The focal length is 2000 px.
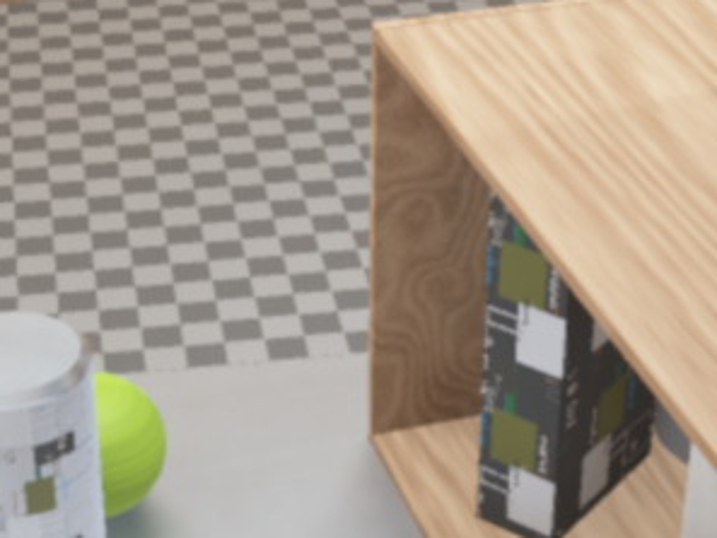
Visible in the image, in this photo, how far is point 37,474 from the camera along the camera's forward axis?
77.5 centimetres

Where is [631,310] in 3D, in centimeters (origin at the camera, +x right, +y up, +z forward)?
(8.8, -1.3, 64.1)

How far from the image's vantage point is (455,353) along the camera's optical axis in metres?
0.924

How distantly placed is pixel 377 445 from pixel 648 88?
235mm

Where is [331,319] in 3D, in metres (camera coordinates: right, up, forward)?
(-0.035, -0.067, 2.636)

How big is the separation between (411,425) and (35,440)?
22.6 cm

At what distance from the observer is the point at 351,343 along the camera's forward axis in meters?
2.587

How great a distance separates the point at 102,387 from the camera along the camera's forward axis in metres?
0.869

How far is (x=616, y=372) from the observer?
2.815 feet

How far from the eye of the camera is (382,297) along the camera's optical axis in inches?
35.25

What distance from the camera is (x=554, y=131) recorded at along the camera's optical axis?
2.456ft

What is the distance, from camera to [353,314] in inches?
104.20
